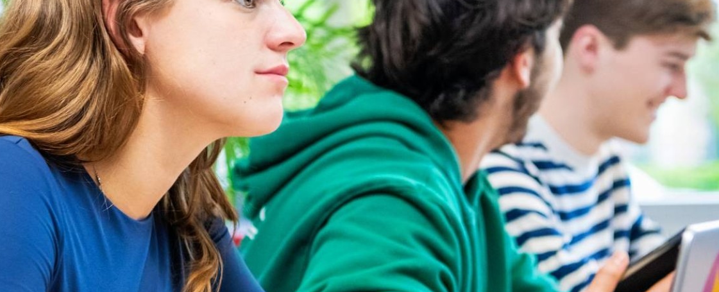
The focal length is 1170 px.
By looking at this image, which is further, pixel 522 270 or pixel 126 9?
pixel 522 270

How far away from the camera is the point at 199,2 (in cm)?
101

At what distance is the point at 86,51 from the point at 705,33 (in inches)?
62.4

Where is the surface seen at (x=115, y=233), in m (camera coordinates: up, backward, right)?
(-0.08, -1.04, -0.22)

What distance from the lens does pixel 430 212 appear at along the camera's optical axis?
4.44 ft

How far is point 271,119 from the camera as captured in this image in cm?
104

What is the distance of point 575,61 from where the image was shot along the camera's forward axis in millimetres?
2275

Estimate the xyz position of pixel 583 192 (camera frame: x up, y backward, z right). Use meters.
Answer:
(-0.09, -2.24, 0.42)

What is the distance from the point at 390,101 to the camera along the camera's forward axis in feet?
5.08

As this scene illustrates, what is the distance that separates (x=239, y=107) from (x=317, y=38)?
102 cm

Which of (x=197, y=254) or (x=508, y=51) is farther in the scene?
(x=508, y=51)

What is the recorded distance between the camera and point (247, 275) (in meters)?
1.23

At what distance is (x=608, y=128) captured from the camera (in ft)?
7.35

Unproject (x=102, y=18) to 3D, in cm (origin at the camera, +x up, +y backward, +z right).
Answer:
(11, -100, -22)

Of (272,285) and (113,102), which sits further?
(272,285)

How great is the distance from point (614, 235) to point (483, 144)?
2.48ft

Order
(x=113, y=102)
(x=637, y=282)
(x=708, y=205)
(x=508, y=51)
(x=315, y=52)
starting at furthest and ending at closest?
(x=708, y=205) → (x=315, y=52) → (x=508, y=51) → (x=637, y=282) → (x=113, y=102)

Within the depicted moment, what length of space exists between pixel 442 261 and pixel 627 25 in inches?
40.4

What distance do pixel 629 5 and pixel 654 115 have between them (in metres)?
0.22

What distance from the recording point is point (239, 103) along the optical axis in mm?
1020

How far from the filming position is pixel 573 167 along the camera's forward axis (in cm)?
225

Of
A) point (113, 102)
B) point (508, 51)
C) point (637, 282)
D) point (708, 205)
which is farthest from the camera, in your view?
point (708, 205)

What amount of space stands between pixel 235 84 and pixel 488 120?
28.4 inches
